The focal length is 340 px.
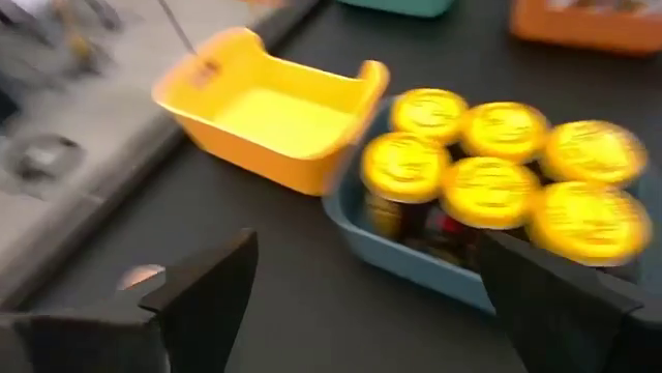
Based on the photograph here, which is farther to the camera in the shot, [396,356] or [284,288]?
[284,288]

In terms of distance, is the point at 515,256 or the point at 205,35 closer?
the point at 515,256

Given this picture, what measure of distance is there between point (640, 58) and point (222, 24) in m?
2.309

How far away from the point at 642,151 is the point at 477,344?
27.3 cm

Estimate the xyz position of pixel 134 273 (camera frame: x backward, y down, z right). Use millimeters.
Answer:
(-306, 76, -183)

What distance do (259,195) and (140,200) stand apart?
0.130m

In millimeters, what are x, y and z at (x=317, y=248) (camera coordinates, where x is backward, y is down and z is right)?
(-307, 53, -15)

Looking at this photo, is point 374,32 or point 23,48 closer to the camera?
point 374,32

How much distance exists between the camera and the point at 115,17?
2418 mm

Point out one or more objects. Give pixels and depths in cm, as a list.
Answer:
- yellow tray (271, 119): 40.6 cm

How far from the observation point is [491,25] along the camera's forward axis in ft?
1.617

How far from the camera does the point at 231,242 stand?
9.2 cm

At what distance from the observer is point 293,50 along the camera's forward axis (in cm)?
49.8

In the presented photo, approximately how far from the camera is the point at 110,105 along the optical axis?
1.817m

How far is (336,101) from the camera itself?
0.387m

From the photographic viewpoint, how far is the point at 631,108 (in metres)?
0.375

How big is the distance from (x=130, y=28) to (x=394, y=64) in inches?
100.57

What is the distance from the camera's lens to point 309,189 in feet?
1.044
